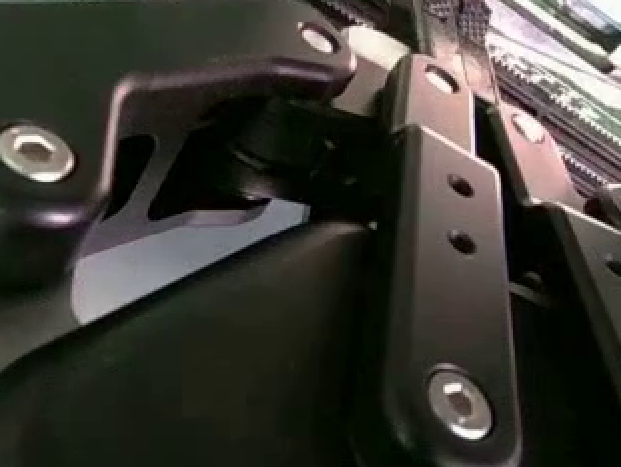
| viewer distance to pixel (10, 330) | 75 millimeters. |
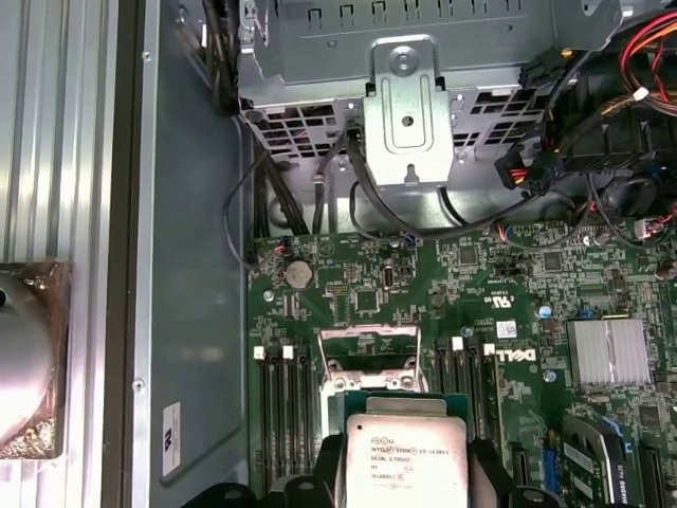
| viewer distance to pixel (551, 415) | 283 millimeters. |
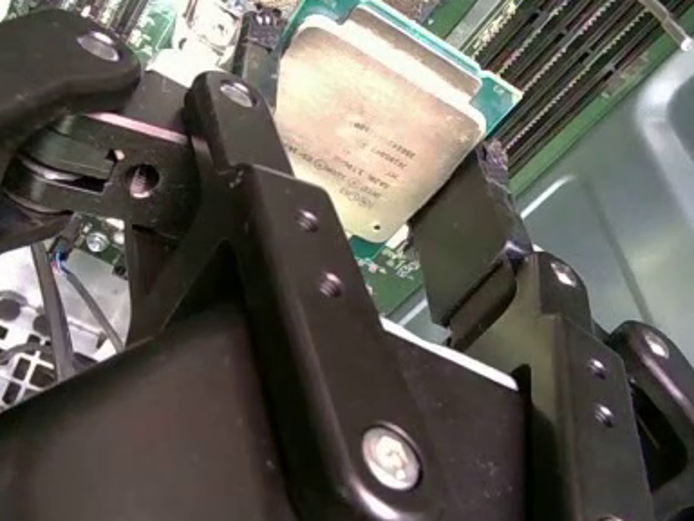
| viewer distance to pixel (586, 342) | 108 millimeters. |
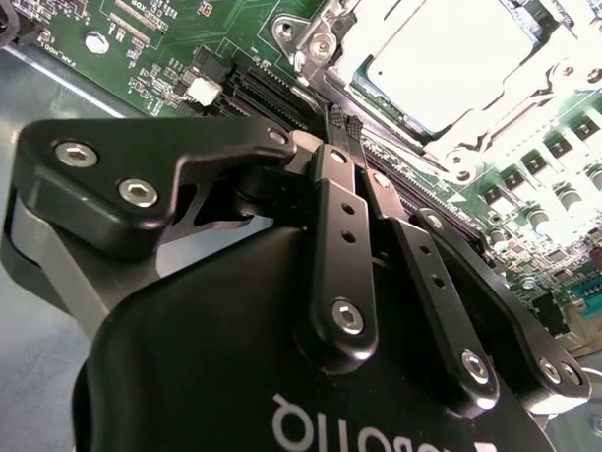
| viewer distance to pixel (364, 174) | 132 millimeters. |
